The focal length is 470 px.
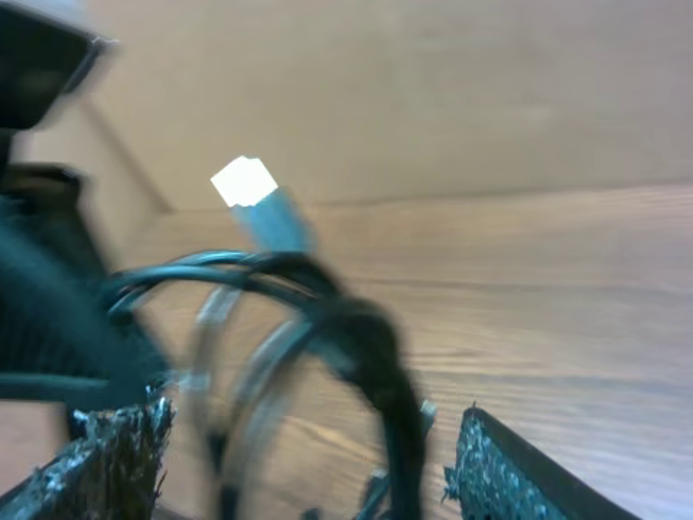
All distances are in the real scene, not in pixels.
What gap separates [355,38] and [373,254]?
0.285 metres

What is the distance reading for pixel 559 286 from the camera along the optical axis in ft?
1.669

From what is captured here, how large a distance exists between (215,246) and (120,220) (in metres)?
0.319

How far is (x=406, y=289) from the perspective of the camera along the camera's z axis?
59.8 centimetres

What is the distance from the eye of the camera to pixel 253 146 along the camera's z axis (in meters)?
0.805

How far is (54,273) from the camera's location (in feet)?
0.425

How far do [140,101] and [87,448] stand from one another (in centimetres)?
92.0

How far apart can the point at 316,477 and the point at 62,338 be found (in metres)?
0.387

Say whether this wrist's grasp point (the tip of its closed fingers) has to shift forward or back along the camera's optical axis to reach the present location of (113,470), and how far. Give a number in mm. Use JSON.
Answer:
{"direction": "back", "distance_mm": 27}

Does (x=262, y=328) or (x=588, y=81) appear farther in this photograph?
(x=262, y=328)

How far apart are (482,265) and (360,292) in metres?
0.160

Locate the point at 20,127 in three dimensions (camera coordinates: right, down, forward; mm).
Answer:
(-105, -43, 143)

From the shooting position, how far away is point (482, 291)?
1.793ft

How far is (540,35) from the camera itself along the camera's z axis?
49.5cm

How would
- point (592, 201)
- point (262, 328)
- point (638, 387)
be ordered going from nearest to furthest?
point (638, 387) < point (592, 201) < point (262, 328)

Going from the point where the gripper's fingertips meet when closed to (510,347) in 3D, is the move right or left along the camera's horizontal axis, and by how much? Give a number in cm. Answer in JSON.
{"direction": "right", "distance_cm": 17.0}

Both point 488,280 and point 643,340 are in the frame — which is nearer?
point 643,340

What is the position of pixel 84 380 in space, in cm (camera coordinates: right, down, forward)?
(-8.0, 3.7, 13.7)

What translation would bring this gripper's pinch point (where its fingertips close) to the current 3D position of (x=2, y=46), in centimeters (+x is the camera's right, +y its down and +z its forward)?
(-8.5, -9.2, 2.3)

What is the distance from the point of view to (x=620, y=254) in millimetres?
506

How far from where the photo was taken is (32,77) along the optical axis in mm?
132

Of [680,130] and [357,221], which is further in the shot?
[357,221]

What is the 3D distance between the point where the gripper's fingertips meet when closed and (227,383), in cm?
55.1

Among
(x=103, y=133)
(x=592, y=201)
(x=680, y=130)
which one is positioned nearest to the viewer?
(x=680, y=130)

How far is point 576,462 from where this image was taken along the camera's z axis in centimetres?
38.4

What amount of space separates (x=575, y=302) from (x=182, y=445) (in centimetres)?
47.6

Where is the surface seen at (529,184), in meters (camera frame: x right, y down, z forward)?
(0.236, -0.099, 0.626)
